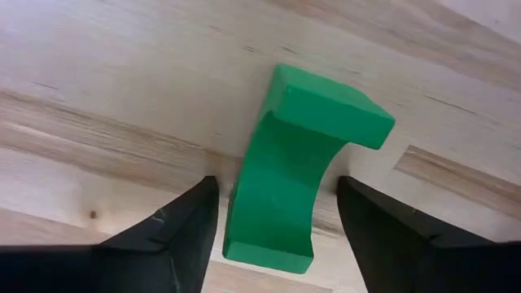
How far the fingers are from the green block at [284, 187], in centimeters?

2.4 centimetres.

